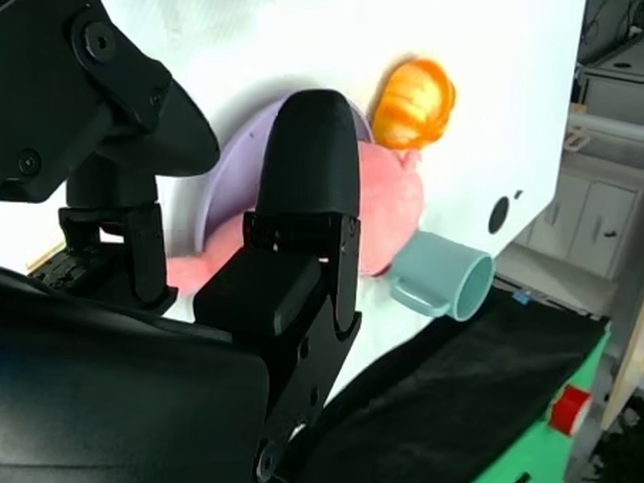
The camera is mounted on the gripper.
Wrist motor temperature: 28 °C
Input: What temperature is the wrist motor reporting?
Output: The wrist motor is reporting 28 °C.
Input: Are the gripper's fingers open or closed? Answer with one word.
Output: Open
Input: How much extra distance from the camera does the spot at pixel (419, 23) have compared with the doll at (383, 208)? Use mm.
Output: 128mm.
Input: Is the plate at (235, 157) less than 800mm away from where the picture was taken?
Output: Yes.
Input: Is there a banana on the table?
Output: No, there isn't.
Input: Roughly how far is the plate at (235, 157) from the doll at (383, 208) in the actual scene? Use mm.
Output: 113mm.
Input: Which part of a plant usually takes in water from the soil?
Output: The roots
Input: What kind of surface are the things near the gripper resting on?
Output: They are resting on a smooth white tabletop.
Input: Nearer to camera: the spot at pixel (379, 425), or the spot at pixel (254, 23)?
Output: The spot at pixel (254, 23).
